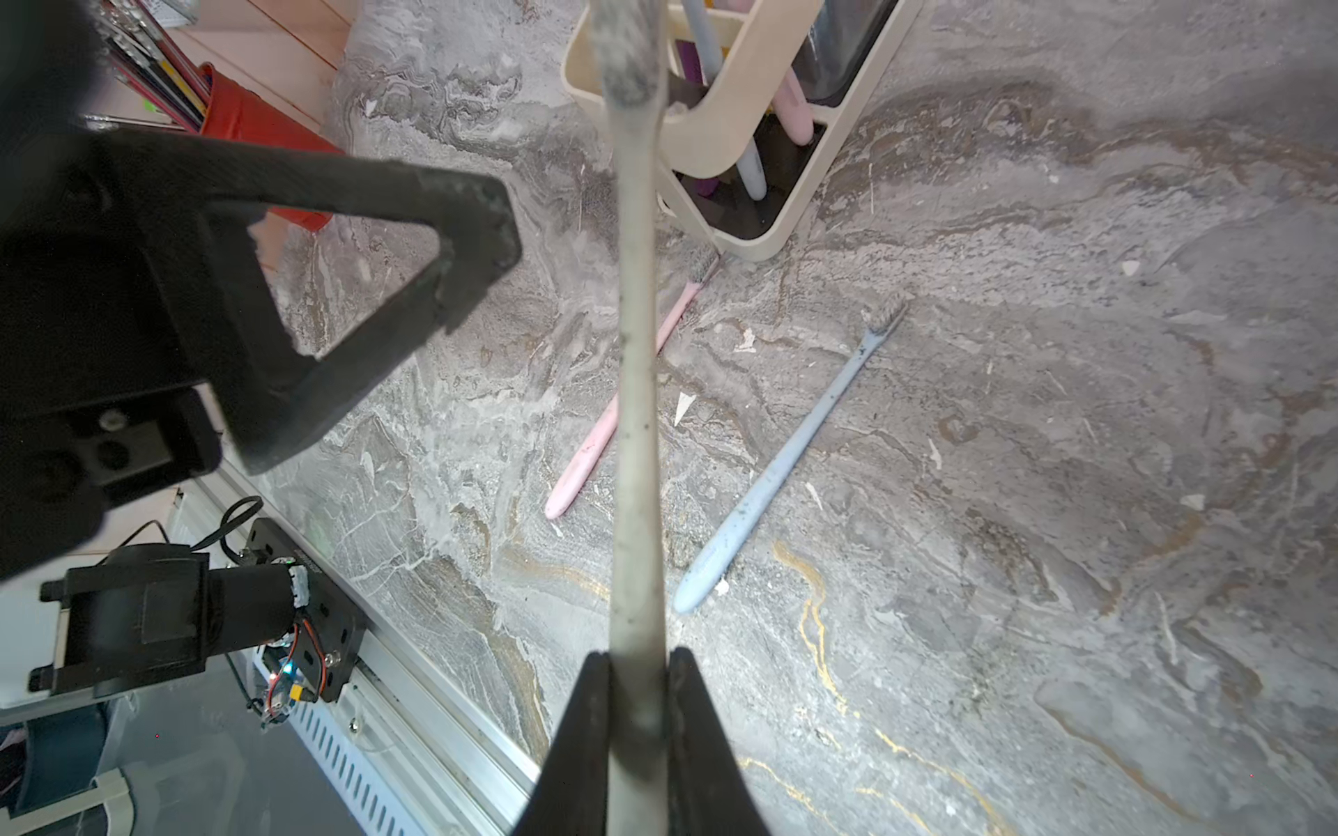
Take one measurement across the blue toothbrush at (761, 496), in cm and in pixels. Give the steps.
Real span ~ 17.9 cm
Opposite edges: (675, 612), (896, 318)
Span in pixels = sqrt((896 - 675)**2 + (612 - 318)**2) = 368 px
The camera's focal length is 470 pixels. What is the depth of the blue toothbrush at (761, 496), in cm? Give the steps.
Distance from the camera = focal length * real span / span in pixels = 470 * 17.9 / 368 = 22.9 cm
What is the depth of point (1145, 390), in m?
0.182
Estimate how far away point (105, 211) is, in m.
0.090
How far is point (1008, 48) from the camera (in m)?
0.221
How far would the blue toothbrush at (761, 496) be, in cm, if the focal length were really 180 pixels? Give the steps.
Distance from the camera = focal length * real span / span in pixels = 180 * 17.9 / 368 = 8.8 cm
